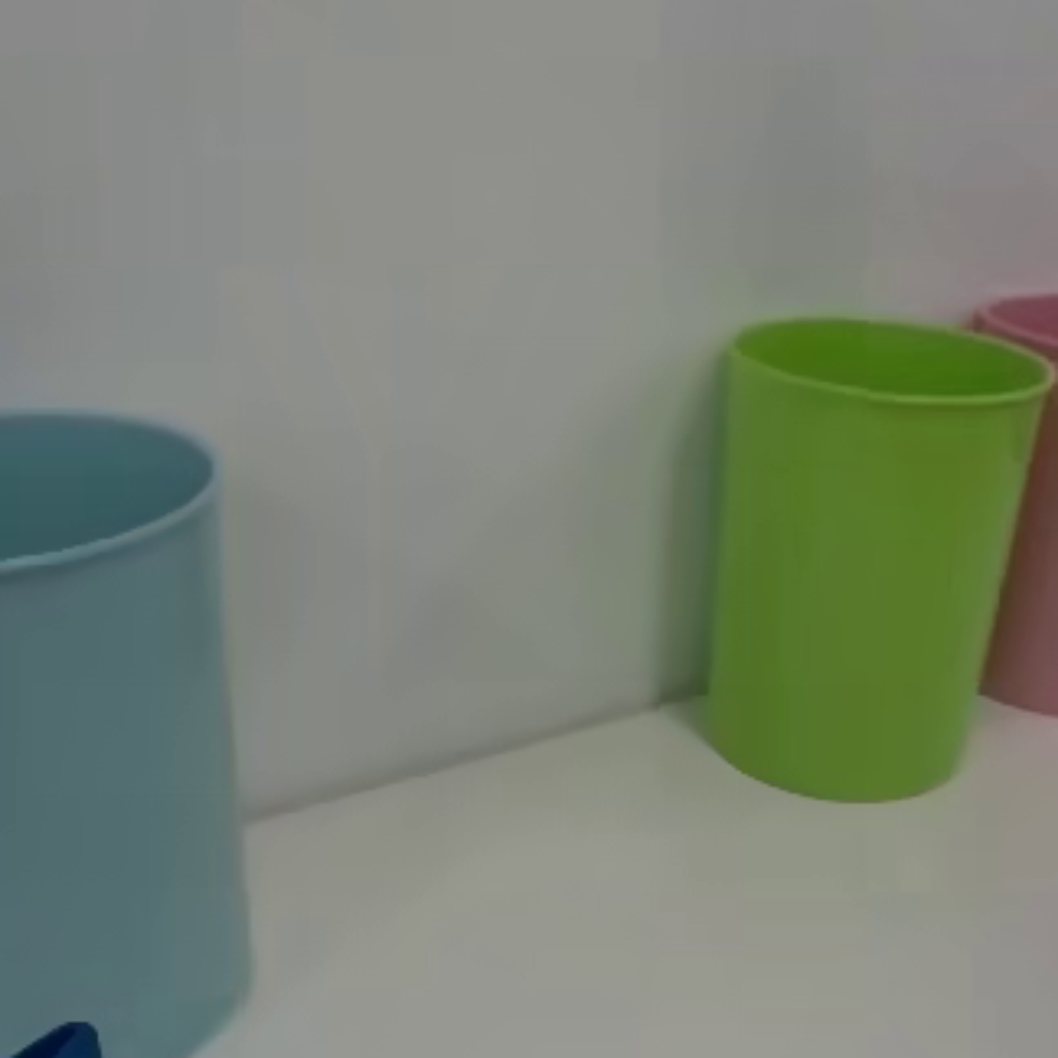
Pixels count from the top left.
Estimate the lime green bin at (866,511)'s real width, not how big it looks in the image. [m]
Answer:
0.145 metres wide.
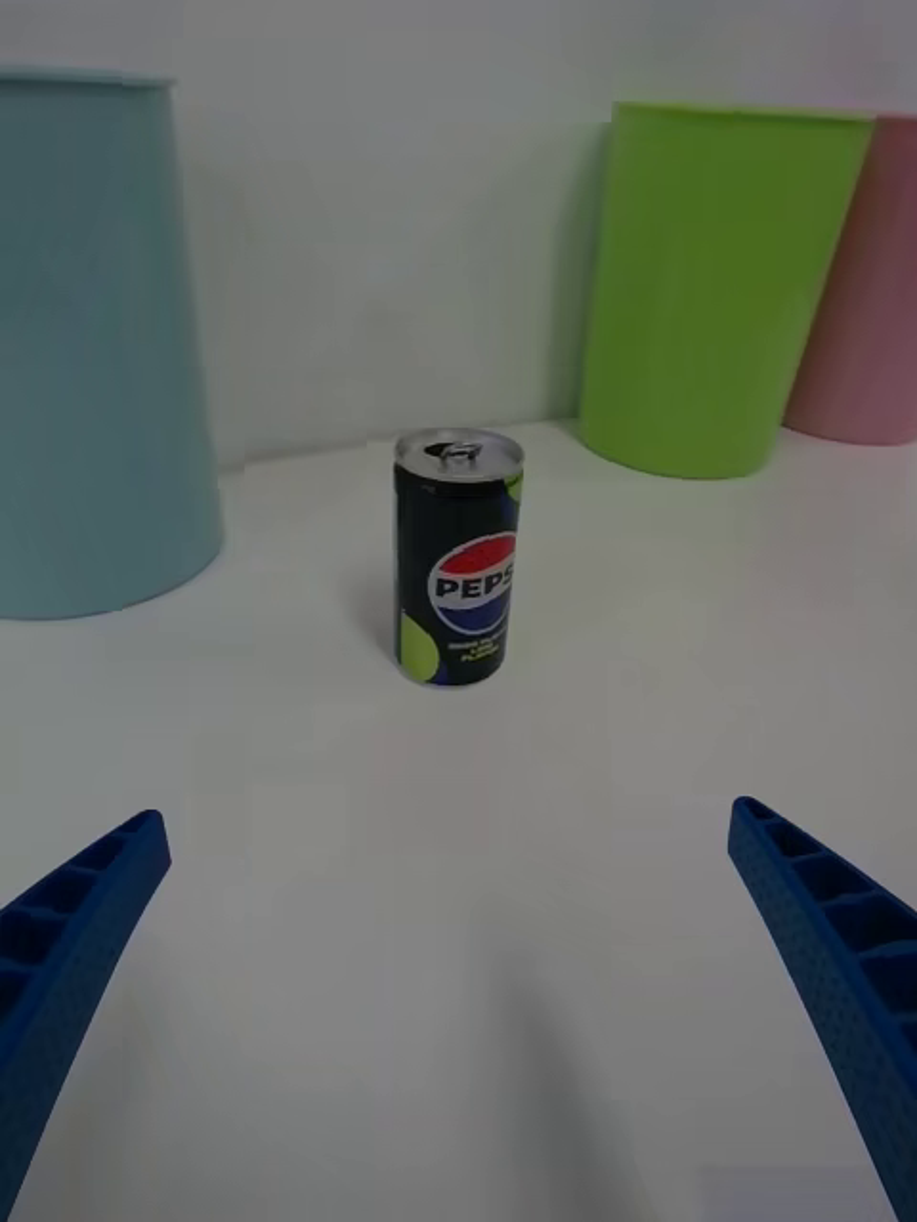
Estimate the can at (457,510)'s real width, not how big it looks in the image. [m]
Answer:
0.048 metres wide.
